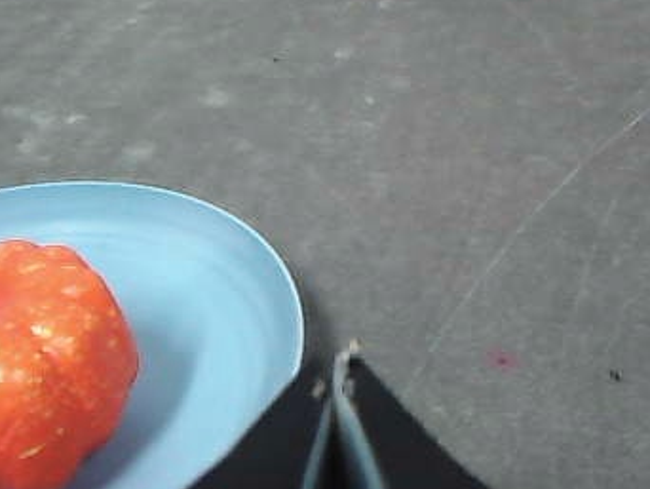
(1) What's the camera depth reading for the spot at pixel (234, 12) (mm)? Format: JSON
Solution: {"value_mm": 571}
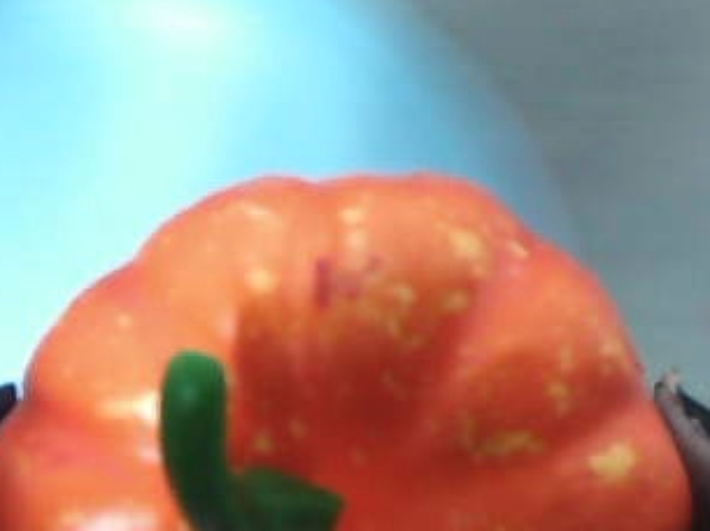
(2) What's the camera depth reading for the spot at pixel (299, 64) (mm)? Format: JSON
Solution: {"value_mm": 269}
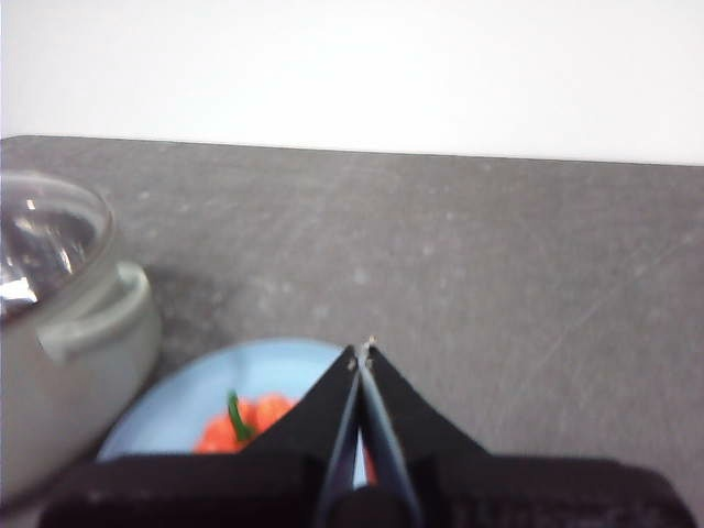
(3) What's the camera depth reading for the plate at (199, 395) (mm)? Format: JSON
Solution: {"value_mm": 378}
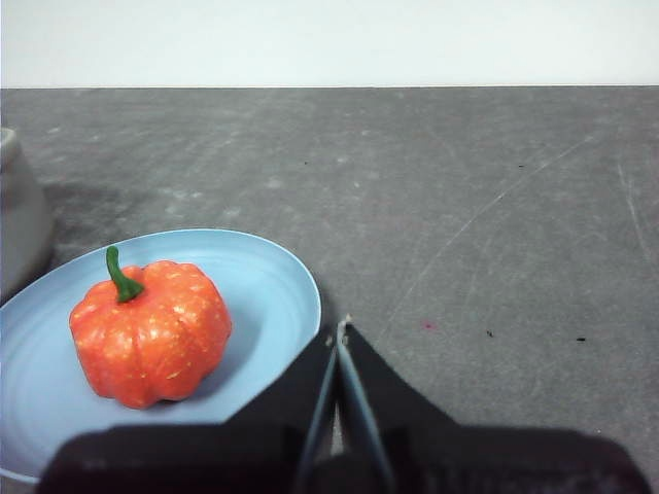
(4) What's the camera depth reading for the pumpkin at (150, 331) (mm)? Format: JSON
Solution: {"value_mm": 228}
